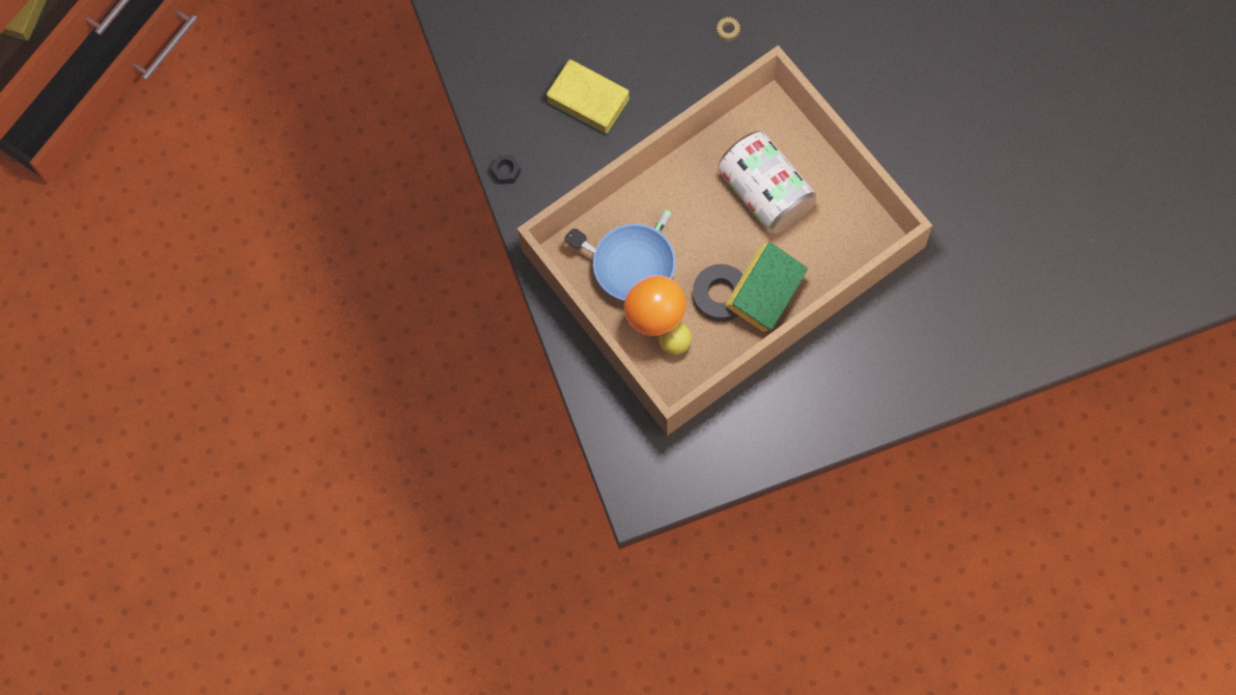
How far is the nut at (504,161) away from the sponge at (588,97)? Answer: Approximately 0.4 ft
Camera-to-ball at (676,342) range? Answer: Approximately 8.3 ft
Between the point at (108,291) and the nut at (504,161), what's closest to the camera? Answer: The nut at (504,161)
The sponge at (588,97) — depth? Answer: Approximately 8.6 ft
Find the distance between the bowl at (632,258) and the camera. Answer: Approximately 8.5 ft
